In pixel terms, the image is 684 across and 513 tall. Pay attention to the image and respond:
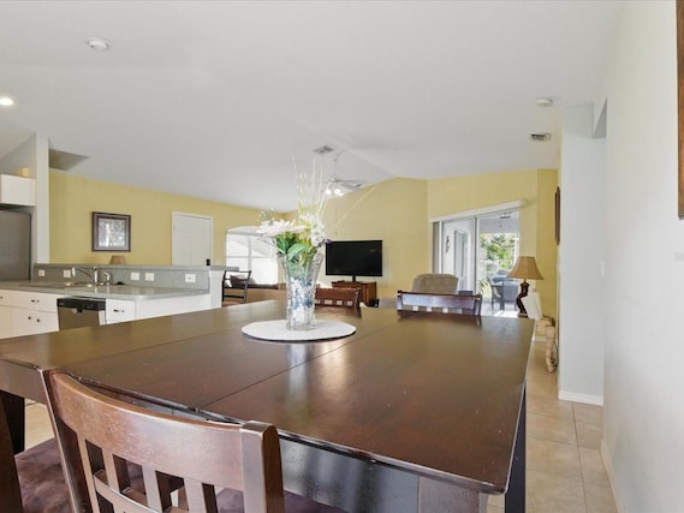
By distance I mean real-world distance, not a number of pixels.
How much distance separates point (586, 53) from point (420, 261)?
5.18 meters

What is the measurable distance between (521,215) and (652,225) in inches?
179

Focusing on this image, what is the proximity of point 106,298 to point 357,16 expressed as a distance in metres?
2.68

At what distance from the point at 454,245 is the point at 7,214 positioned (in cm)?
626

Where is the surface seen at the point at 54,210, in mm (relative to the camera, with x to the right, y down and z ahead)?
(-3710, -589, 5213)

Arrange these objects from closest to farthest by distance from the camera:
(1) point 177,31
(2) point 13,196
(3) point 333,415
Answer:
(3) point 333,415
(1) point 177,31
(2) point 13,196

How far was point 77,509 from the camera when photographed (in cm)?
71

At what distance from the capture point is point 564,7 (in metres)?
2.04

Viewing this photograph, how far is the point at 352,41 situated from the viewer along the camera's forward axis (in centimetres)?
258

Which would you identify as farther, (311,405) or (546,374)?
(546,374)

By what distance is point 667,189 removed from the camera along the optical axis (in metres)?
1.24

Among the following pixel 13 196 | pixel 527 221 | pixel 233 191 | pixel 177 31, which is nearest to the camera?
pixel 177 31

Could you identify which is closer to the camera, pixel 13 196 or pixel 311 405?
pixel 311 405

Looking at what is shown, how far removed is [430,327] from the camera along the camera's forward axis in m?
1.74

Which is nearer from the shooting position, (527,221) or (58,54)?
(58,54)

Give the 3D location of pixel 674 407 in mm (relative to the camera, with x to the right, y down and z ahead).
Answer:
(900, 410, 1119)

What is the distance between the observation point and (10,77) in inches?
133

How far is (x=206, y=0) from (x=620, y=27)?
85.9 inches

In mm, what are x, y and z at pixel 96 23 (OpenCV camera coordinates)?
(-1609, -1529, 2654)

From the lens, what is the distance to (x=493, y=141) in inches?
169

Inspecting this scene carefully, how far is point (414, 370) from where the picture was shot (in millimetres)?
1067

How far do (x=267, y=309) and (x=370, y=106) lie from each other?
2.23 meters

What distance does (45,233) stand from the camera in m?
4.61
